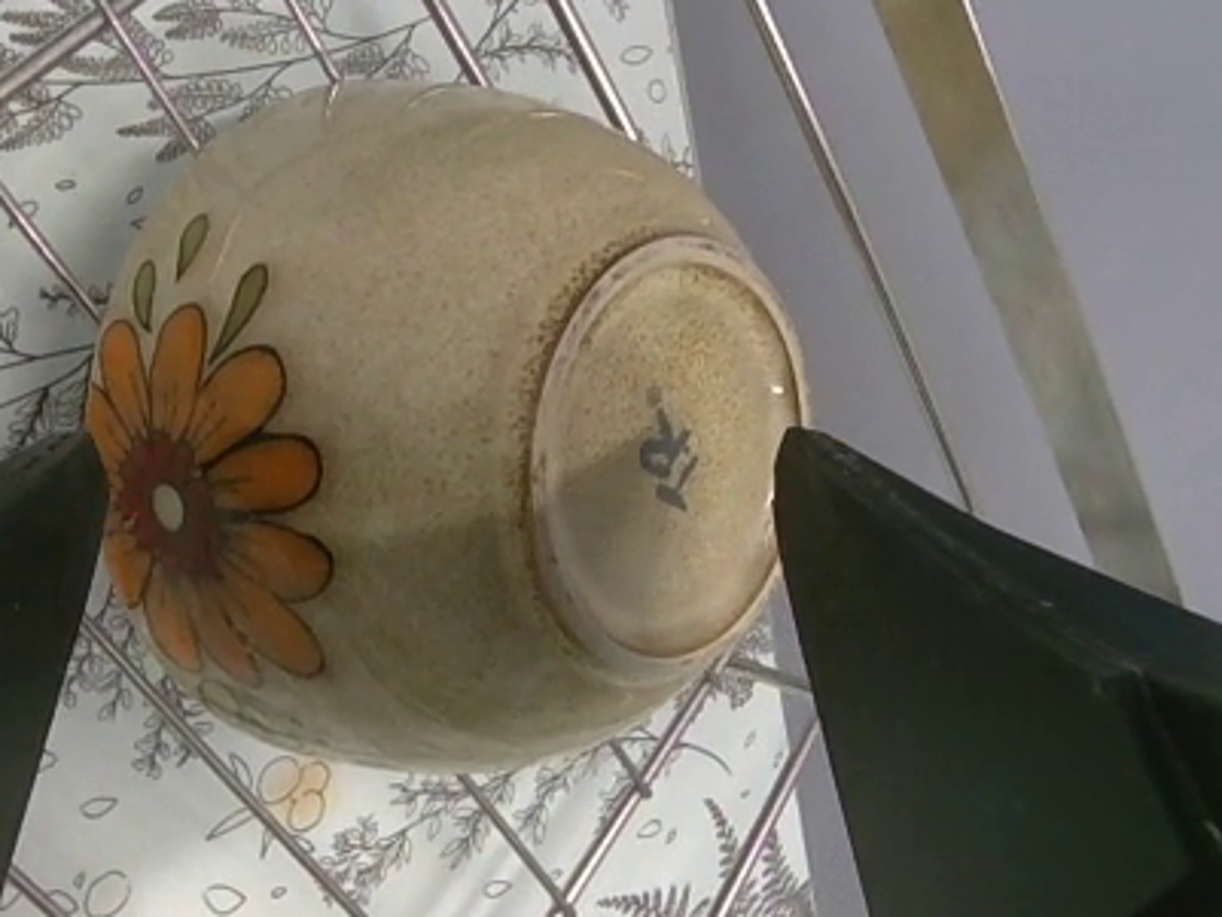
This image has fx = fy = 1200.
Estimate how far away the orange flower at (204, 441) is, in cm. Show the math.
Real size ~ 4.7 cm
Endpoints: (186, 305), (236, 677)
Apparent size = sqrt((236 - 186)**2 + (677 - 305)**2) = 375 px
Distance from the camera = focal length * real size / apparent size = 1200 * 4.7 / 375 = 15.0 cm
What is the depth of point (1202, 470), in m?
0.28
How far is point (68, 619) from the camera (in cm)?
13.6
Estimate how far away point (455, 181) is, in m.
0.14
